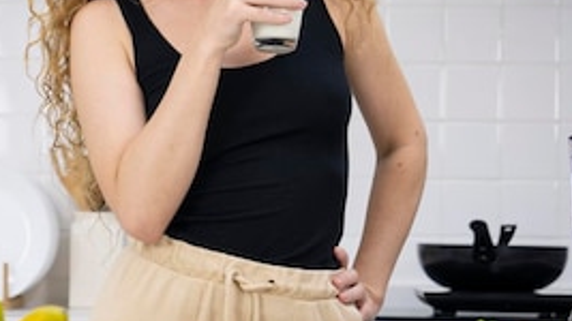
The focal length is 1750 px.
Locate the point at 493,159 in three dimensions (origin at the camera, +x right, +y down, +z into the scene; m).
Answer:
(0.46, 0.00, 3.93)

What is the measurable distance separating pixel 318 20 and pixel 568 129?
1.72m

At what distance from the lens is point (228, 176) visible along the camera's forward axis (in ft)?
7.31

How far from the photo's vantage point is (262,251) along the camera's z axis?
7.30 ft

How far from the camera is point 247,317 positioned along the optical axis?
219cm

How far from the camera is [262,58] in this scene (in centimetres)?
224

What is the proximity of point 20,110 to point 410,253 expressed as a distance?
930mm

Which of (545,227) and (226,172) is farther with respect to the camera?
(545,227)

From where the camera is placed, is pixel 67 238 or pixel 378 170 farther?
pixel 67 238

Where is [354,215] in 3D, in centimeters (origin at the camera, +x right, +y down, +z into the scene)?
(15, 12, 394)

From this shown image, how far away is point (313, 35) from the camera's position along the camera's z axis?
7.52 feet

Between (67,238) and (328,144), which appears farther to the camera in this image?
(67,238)

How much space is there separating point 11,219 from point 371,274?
56.4 inches

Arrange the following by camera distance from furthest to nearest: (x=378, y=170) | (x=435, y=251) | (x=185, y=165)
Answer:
(x=435, y=251), (x=378, y=170), (x=185, y=165)

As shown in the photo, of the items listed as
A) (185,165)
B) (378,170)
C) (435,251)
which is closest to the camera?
(185,165)

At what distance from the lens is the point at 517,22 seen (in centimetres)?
393

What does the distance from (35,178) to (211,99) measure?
1917 millimetres

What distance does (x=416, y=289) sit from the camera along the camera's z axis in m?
3.74

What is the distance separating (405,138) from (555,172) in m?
1.49

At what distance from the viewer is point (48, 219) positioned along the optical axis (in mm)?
3719

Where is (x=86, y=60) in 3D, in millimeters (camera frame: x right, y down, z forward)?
(-255, -127, 2224)

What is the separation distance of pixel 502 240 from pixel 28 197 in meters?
1.02

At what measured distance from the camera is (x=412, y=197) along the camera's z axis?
253 centimetres
